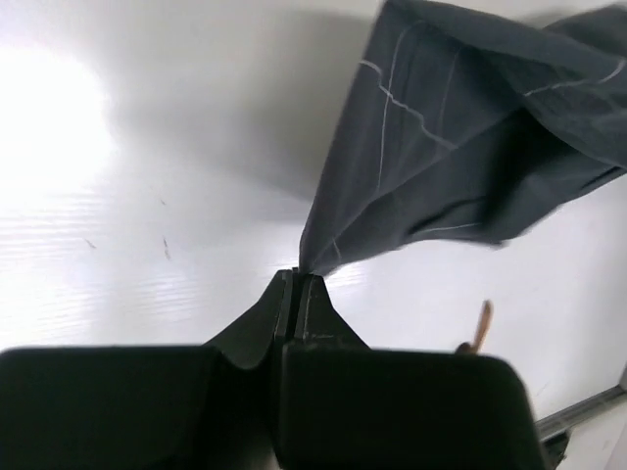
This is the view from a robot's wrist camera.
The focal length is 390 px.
**Question:** Report the depth value at the spot at x=132, y=26.
**Answer:** Approximately 0.22 metres.

**Question:** Report the depth value at the spot at x=229, y=54.
**Answer:** Approximately 0.25 metres.

**Question:** Report the depth value at the spot at x=339, y=75.
**Answer:** Approximately 0.28 metres.

**Question:** Report the depth value at the spot at x=68, y=43.
**Answer:** Approximately 0.21 metres.

**Question:** Report the depth value at the spot at x=434, y=165.
**Answer:** Approximately 0.34 metres.

**Question:** Report the depth value at the spot at x=471, y=148.
**Answer:** Approximately 0.35 metres.

**Question:** Please tell me the depth of the spot at x=501, y=14 as seen from the camera.
**Answer:** I'd estimate 0.32 metres.

**Question:** Measure the straight-line distance from the spot at x=434, y=165 to the spot at x=229, y=54.
**Answer:** About 0.19 metres, straight-line.

